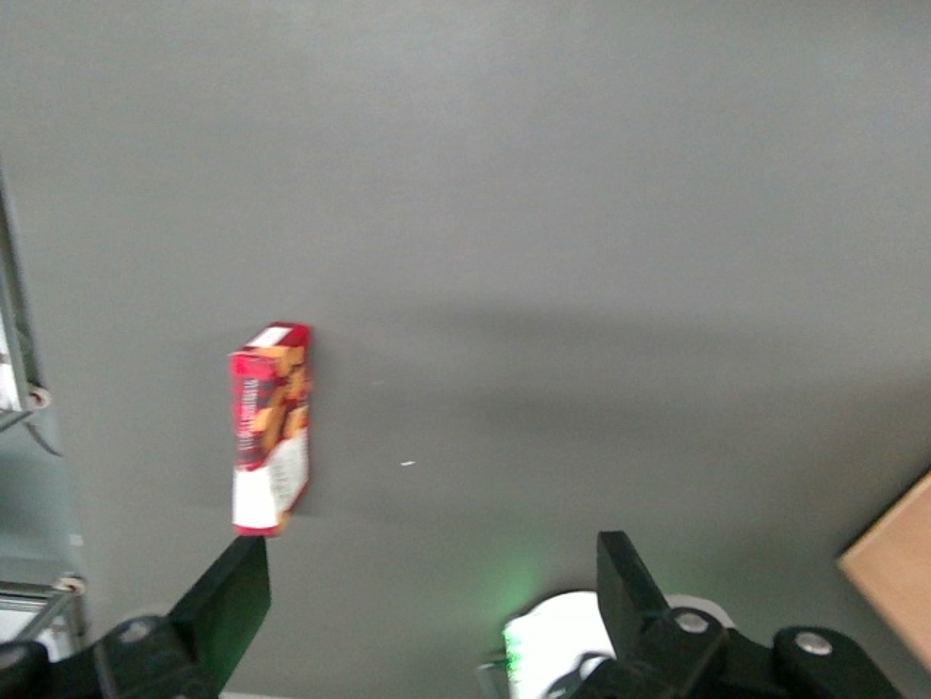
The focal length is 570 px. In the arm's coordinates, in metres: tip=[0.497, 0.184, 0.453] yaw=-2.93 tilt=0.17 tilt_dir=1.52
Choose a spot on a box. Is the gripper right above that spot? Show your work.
Box: at (269, 372)
Where the gripper would land: (474, 264)
Gap right in the image ≈ -0.192 m
Gap up in the image ≈ -0.084 m
Image right, in the arm's axes = (cos(yaw), sin(yaw)) = (cos(-2.93), sin(-2.93)) = (-0.978, -0.210)
Image up, in the arm's axes = (-sin(yaw), cos(yaw)) = (0.210, -0.978)
Move = gap right × image right + gap up × image up = -0.192 × (-0.978, -0.210) + (-0.084) × (0.210, -0.978) = (0.170, 0.122) m
New position = tip + move = (0.497, 0.184) + (0.170, 0.122) = (0.667, 0.306) m
Length of the move = √(0.170² + 0.122²) = 0.209 m
Lined up (within 0.02 m)? 0.209 ≥ 0.02, so no
